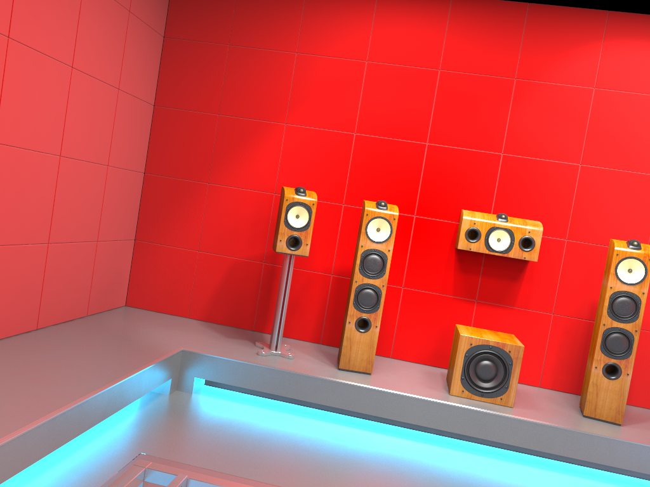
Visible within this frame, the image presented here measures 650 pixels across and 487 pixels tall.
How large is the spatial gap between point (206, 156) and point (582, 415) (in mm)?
2970

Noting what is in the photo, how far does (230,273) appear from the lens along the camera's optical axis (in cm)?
407

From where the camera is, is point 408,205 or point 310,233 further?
point 408,205

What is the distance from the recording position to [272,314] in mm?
4029

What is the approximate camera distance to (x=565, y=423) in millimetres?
3065

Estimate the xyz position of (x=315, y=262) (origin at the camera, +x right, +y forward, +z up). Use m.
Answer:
(-0.07, 3.97, -0.13)

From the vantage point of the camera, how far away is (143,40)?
151 inches

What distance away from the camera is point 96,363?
9.20ft

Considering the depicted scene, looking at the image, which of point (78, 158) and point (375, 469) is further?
point (78, 158)

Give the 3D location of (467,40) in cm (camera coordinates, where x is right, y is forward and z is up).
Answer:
(95, 377, 136)

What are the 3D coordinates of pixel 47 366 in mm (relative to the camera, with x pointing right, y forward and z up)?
(-1307, 2649, -581)

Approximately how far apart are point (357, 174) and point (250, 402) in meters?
1.68

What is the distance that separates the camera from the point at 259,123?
401 centimetres

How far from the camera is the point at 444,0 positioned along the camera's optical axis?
378 cm

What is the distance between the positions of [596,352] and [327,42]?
263 cm

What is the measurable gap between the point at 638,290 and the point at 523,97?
1427 mm

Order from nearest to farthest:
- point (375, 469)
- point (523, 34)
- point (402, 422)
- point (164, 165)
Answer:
point (375, 469) < point (402, 422) < point (523, 34) < point (164, 165)

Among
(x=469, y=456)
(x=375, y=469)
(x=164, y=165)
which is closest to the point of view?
(x=375, y=469)

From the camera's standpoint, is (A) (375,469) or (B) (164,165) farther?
(B) (164,165)

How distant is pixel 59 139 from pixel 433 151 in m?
2.32

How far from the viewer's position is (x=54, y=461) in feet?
7.51

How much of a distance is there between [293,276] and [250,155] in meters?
0.92

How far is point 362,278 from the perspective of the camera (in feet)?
11.0
